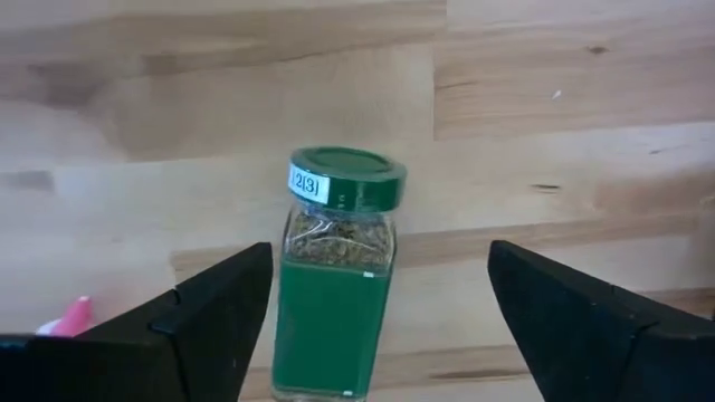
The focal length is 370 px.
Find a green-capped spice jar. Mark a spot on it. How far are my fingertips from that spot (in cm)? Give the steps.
Where the fingertips would meet: at (389, 262), depth ≈ 10.9 cm
Green-capped spice jar: at (335, 285), depth ≈ 13.6 cm
Forward = object depth − fingertip depth = 13.6 − 10.9 = 2.7 cm
Right of the fingertips ≈ -1.7 cm
Down from the fingertips ≈ 1.3 cm
Total distance = √(forward² + right² + down²) = √(2.7² + (-1.7)² + 1.3²) = 3.4 cm
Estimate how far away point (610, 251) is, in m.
0.179
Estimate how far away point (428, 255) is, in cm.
18.1
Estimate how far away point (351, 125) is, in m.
0.160
